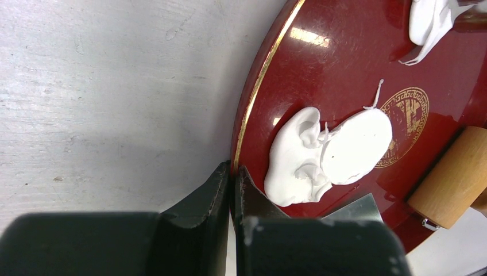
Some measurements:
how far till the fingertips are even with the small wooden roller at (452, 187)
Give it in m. 0.036 m.
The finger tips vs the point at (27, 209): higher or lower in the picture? Higher.
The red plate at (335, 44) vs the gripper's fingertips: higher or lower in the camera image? Higher.
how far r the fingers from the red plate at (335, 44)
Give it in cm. 9.2 cm.
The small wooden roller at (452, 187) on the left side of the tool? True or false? False.
